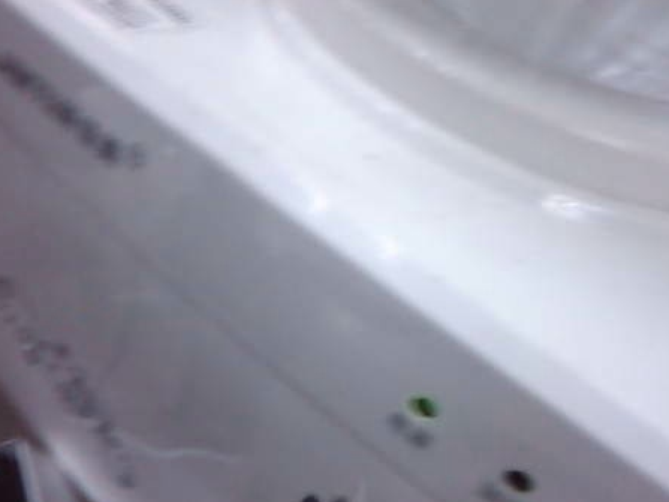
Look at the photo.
range to the indicator lights at pixel (422, 406) - 14 cm
farther from camera (pixel (433, 258) vs pixel (133, 239)) - pixel (133, 239)
camera-to-pixel (367, 307) distance - 14 cm
pixel (111, 415) minus pixel (556, 433) depth - 9 cm
distance camera to pixel (133, 487) - 22 cm
